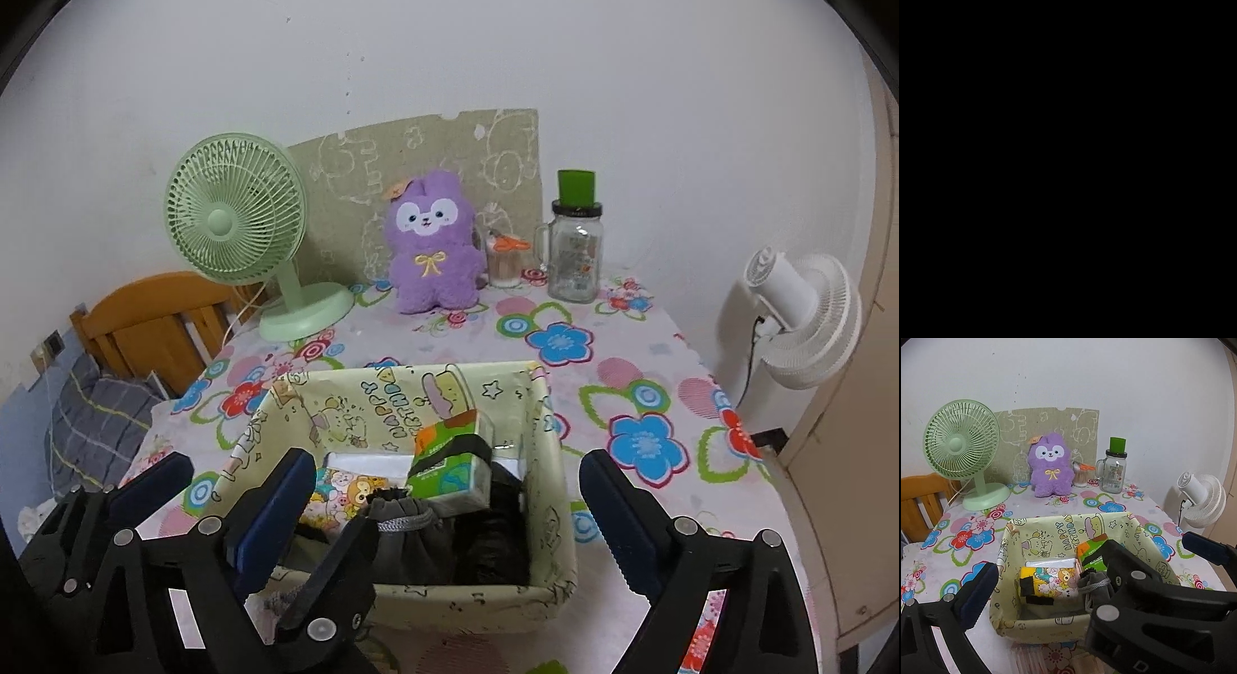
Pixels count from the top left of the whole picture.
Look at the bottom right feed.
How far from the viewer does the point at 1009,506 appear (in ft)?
1.45

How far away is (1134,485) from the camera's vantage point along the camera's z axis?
0.61 m

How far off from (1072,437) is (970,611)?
0.59 metres

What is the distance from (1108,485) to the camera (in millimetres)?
514

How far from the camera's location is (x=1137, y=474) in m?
0.67

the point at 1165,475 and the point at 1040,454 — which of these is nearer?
the point at 1040,454

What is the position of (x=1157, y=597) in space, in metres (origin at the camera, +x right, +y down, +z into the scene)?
(0.036, 0.036, 0.048)

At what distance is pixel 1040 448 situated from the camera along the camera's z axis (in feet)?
1.58

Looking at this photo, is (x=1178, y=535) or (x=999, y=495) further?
(x=999, y=495)

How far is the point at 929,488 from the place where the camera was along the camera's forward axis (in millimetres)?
479

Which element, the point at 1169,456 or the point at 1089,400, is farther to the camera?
the point at 1169,456

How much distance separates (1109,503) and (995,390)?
1.822ft

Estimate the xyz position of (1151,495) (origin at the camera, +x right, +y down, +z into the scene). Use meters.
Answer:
(0.427, -0.060, 0.743)

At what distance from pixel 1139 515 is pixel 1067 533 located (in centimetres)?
27.0

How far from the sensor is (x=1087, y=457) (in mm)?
601

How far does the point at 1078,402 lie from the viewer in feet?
1.60

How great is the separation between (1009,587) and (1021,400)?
557 millimetres
